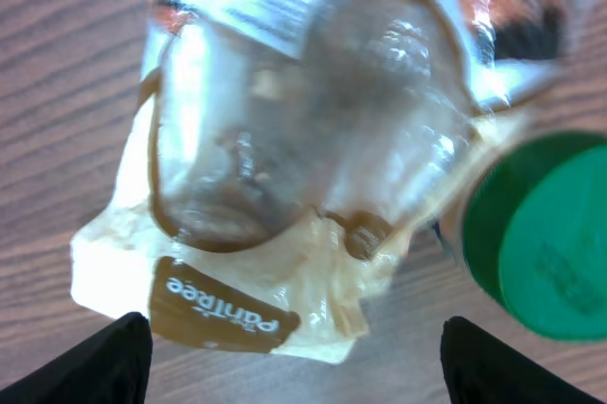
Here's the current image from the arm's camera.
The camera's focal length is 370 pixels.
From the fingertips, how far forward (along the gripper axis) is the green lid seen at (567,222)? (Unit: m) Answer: Roughly 0.022 metres.
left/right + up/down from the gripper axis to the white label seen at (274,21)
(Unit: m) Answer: To line the gripper up with the white label seen at (274,21) in its own frame, it should move 0.014 metres to the left and 0.076 metres up.
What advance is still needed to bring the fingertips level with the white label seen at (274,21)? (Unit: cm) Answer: Roughly 10.3 centimetres ahead of the tips.
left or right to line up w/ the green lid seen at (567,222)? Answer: Should be right.
